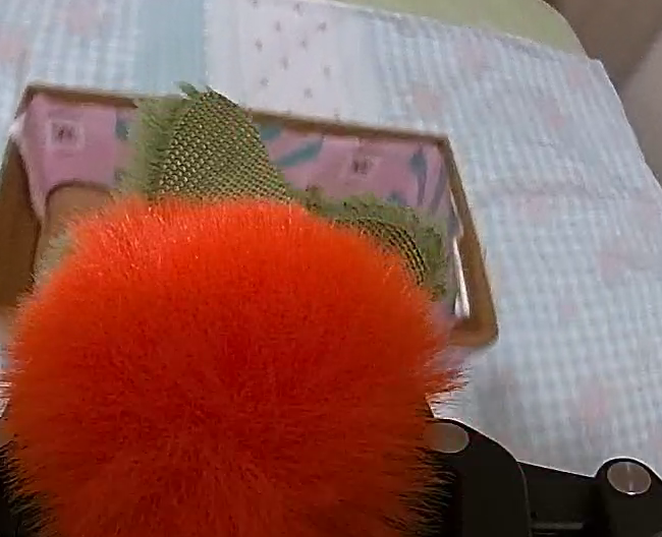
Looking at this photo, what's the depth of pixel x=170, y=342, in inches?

Its depth is about 2.8 in.

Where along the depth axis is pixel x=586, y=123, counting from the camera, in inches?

It's about 28.0 in away.

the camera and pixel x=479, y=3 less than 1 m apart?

yes

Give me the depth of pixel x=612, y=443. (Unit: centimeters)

50.2 cm.

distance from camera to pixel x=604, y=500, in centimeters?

The depth is 7.6 cm.

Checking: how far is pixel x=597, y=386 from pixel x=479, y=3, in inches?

~21.1 in

